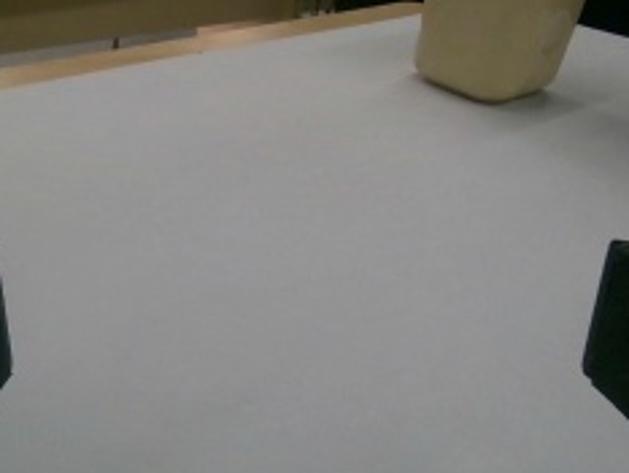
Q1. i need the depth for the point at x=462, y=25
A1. 408 millimeters

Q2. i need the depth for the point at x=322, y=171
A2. 316 millimeters

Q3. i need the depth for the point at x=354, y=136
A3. 357 millimeters

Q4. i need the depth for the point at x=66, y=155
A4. 298 millimeters

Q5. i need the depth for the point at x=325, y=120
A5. 373 millimeters

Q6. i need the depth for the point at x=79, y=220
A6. 252 millimeters

